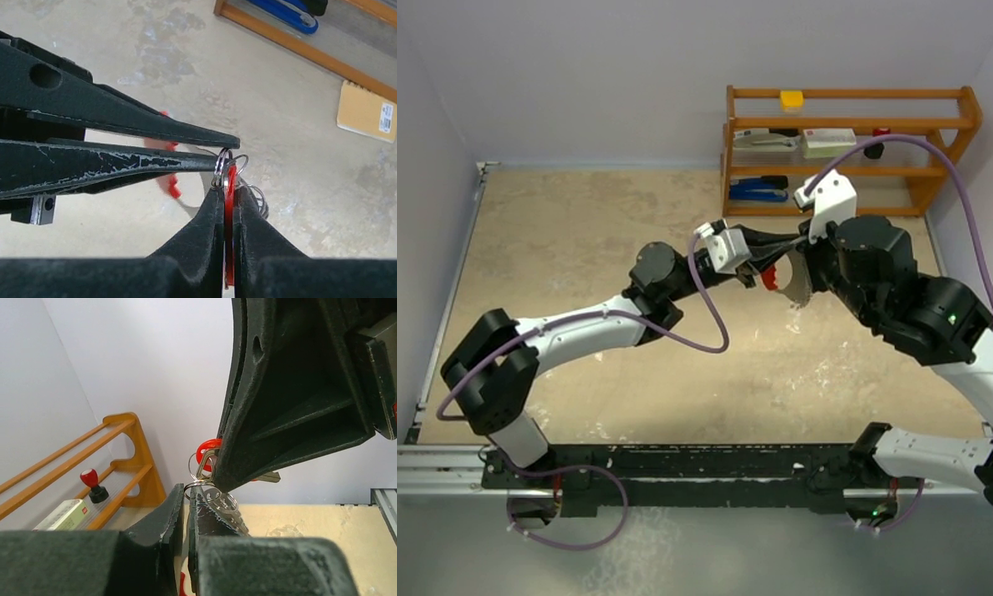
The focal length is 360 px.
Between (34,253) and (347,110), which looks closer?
(34,253)

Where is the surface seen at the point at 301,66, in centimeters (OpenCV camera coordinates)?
(17.1, -13.6, 58.7)

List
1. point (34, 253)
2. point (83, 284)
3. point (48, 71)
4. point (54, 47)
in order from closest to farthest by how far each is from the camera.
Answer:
point (83, 284) < point (48, 71) < point (34, 253) < point (54, 47)

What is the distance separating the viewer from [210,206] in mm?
118

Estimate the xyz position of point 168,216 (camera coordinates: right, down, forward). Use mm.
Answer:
(-40, 92, 498)

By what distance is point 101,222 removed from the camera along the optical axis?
487mm

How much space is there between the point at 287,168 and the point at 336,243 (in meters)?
0.13

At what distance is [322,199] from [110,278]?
1.759ft

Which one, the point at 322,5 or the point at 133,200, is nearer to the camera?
the point at 133,200

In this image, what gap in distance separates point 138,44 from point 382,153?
42.3 cm

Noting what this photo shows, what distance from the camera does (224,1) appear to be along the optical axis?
553mm

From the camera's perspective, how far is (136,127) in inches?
5.46

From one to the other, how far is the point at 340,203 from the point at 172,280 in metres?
0.55

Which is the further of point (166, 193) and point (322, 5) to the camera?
point (322, 5)

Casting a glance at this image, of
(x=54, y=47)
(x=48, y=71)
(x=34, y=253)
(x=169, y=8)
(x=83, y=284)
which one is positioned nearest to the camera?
(x=83, y=284)

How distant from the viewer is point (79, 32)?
0.56 meters

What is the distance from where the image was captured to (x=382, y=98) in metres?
0.58

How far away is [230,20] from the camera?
1.949 feet

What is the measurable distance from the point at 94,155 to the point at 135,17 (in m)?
0.49

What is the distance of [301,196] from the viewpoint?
1.730ft

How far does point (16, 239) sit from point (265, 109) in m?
0.39

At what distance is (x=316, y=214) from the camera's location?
0.52 meters

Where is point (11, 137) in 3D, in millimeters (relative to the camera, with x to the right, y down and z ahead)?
(-62, -4, 125)
